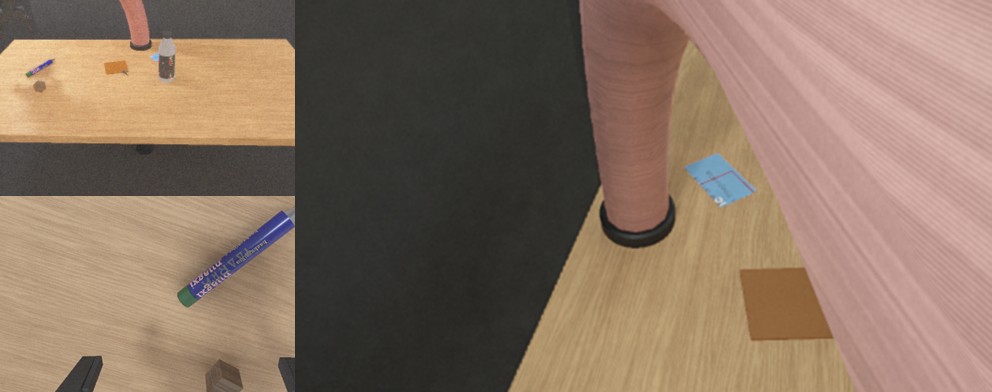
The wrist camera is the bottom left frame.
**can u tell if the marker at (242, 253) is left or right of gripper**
Easy: right.

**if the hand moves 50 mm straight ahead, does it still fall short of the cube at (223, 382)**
yes

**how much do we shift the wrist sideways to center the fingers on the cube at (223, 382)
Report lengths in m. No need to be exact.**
That's 0.03 m to the right.

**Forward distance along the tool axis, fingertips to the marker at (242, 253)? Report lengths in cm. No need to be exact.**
Something like 12 cm.

